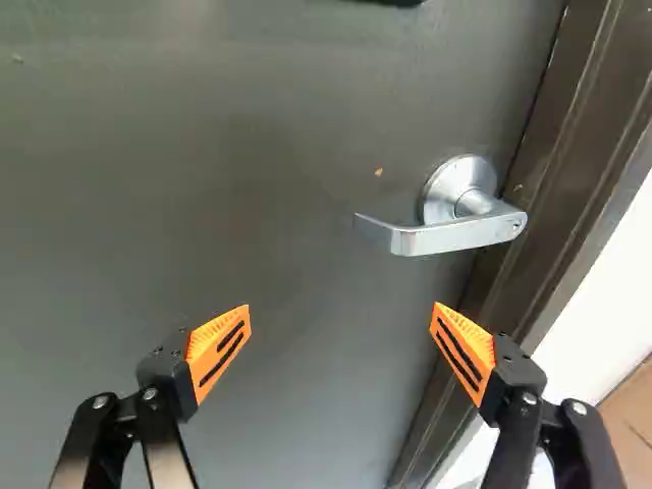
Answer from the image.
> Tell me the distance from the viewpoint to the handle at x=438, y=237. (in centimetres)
Looks like 18.5 cm.
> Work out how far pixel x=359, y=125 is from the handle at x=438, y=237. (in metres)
Estimated: 0.108 m.
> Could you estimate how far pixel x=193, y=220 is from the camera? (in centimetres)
The depth is 19.1 cm.
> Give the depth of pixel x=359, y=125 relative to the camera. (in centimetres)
Pixel x=359, y=125 sits about 19.2 cm away.
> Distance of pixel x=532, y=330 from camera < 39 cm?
yes
